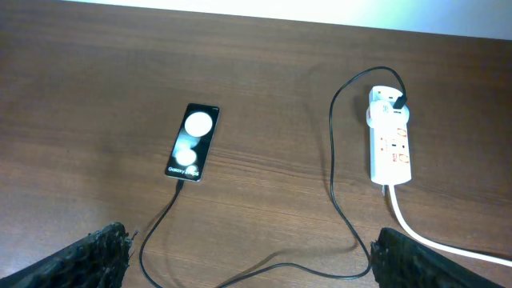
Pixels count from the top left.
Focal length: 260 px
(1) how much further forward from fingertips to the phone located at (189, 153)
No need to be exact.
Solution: In the pointing direction, the distance still to close between the jaws and the phone located at (189, 153) is 38 cm.
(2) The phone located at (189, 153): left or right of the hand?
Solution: Relative to the gripper, the phone located at (189, 153) is on the left.
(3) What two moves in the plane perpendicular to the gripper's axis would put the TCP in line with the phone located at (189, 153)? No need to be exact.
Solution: The sideways and vertical offset from the gripper's axis to the phone located at (189, 153) is 13 cm to the left and 16 cm down.
